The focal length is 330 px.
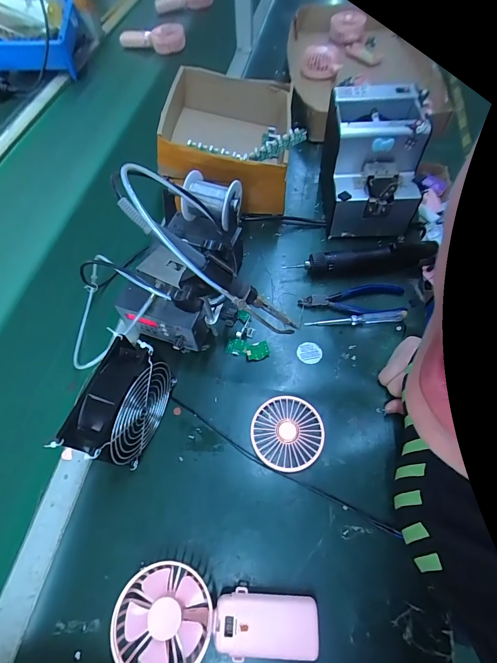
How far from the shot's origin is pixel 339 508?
369mm

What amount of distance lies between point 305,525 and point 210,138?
724mm

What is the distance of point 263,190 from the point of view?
56.4 cm

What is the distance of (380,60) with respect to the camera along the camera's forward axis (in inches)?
32.26

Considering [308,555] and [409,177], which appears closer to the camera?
[308,555]

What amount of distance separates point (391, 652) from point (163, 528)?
0.25m

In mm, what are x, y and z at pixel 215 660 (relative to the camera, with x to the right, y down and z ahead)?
(-31, 309, 312)

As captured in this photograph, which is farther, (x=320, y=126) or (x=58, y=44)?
(x=58, y=44)

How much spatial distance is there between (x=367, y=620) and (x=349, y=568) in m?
0.04

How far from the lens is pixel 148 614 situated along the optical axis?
1.019 feet

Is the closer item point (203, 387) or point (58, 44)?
point (203, 387)

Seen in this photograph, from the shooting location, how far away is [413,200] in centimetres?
48.7

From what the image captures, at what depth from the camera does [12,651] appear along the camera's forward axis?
316 mm

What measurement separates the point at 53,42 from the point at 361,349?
959 mm

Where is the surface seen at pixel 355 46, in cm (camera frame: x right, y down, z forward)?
(27.2, -72.9, 84.7)

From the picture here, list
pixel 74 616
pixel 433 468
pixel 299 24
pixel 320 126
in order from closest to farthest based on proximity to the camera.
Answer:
pixel 433 468 → pixel 74 616 → pixel 320 126 → pixel 299 24

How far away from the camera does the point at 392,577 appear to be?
13.36 inches

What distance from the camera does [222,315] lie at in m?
0.44

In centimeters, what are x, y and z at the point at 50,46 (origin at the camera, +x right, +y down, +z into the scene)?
(-45.4, -65.3, 76.0)

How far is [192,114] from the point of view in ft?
2.06

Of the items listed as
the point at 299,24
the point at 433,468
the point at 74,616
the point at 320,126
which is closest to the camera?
the point at 433,468

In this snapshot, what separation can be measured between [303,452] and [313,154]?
0.58m

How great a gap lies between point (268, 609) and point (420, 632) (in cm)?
14.9
